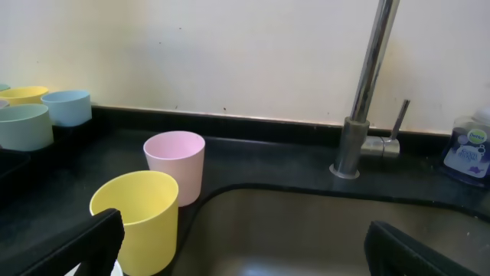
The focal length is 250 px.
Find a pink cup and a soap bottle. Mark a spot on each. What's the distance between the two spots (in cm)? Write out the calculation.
Pink cup: at (174, 148), depth ≈ 34.6 cm
Soap bottle: at (465, 162), depth ≈ 40.8 cm
Gap across the image ≈ 46.0 cm
Depth gap = 40.8 - 34.6 = 6.2 cm
Distance = √(gap across the image² + depth gap²) = √(46.0² + 6.2²) = 46.4 cm
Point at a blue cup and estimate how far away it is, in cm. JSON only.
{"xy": [66, 103], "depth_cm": 43.7}
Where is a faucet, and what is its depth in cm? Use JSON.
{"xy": [360, 144], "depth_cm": 38.3}
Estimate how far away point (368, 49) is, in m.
0.346
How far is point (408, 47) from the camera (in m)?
0.429
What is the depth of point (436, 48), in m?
0.425
